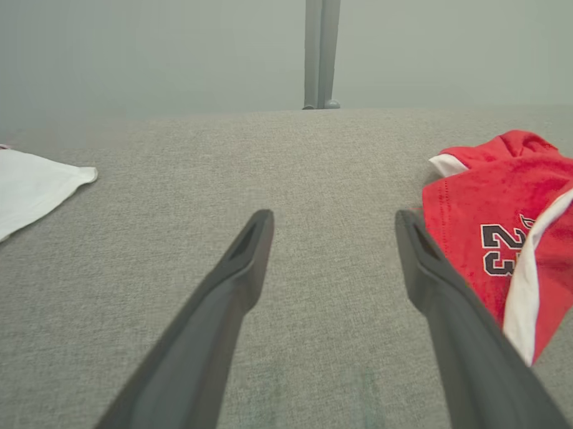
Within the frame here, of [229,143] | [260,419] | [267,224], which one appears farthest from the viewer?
[229,143]

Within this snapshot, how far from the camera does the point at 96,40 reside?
57.4 centimetres

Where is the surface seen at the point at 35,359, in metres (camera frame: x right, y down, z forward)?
(-0.132, 0.077, 0.174)

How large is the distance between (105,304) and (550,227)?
28.7 centimetres

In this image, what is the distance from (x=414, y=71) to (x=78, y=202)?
0.72 metres

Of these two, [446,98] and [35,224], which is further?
[446,98]

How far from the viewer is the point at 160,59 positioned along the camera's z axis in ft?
1.99

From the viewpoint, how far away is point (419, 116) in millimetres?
388

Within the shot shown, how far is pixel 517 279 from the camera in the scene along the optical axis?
6.55 inches

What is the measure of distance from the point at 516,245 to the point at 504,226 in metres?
0.01

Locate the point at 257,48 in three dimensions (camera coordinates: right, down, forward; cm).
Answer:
(-5.8, -33.6, 61.0)

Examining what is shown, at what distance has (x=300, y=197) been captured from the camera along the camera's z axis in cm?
25.7

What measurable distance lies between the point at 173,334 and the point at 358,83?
0.74 meters

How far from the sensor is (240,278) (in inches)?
3.18

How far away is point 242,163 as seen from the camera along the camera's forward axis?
11.61 inches

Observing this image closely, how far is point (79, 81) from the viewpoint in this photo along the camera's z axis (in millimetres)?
618

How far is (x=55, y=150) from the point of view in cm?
32.4

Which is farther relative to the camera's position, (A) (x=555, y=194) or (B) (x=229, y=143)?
(B) (x=229, y=143)

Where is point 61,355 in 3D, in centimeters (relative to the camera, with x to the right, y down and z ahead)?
(-11.9, 7.5, 17.5)

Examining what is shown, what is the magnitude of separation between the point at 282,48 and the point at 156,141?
406 millimetres

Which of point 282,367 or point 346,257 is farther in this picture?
point 346,257

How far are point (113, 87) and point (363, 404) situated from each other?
2.314ft

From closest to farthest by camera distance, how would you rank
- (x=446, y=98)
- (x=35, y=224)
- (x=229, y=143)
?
(x=35, y=224), (x=229, y=143), (x=446, y=98)
